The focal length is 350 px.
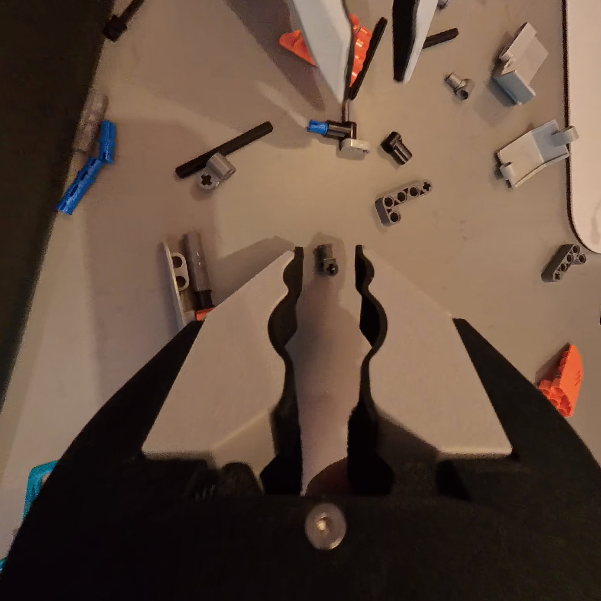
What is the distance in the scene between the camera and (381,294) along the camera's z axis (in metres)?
0.102

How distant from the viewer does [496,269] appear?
0.646 feet

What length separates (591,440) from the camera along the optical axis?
222 mm

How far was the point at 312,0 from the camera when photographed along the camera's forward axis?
111 mm

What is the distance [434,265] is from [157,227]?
138 mm

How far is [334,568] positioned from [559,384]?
0.207 meters

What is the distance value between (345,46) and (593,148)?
0.655ft

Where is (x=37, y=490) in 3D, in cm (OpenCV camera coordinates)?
(-9.4, 6.8, 13.9)

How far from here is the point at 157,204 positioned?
0.149m

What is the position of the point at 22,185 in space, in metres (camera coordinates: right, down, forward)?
(-0.089, -0.038, 0.120)

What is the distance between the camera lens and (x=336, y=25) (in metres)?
0.116

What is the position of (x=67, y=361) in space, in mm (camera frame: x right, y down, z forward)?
(-88, 23, 143)

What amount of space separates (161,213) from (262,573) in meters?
0.136

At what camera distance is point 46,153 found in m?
0.122

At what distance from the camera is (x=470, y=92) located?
0.187m

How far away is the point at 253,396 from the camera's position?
0.075 meters

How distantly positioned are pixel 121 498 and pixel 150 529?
0.035 feet

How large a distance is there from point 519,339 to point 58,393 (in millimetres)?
233
